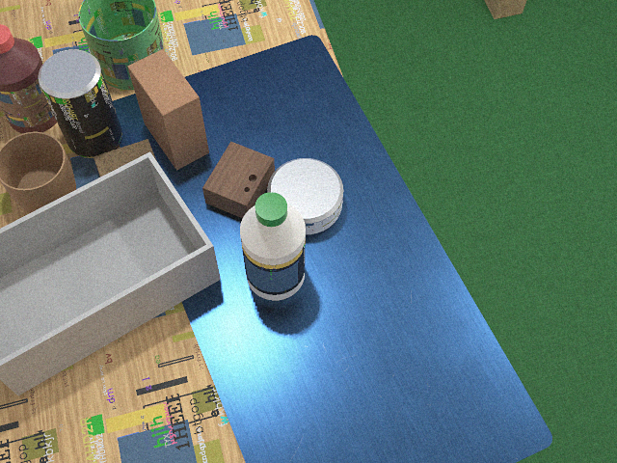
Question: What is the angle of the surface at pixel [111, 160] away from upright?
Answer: roughly 90 deg

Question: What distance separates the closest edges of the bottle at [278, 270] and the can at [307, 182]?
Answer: roughly 19 millimeters

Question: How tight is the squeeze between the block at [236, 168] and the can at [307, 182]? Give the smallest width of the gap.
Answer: roughly 7 millimeters

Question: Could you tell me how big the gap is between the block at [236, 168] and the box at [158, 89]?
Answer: roughly 28 millimeters

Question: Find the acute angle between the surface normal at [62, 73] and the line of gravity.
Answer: roughly 0 deg

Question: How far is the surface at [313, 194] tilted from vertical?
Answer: roughly 90 deg

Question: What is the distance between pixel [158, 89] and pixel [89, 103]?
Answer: roughly 76 millimeters

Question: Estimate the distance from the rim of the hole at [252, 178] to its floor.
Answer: roughly 8 millimeters

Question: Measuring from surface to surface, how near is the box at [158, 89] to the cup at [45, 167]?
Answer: roughly 101 millimeters

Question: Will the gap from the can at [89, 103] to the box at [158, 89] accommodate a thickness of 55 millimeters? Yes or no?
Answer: no

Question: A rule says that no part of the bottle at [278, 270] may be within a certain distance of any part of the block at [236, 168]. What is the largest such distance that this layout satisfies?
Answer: roughly 41 millimeters

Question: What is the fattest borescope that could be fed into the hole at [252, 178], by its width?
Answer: roughly 9 millimeters

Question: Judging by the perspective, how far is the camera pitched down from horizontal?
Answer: roughly 62 deg

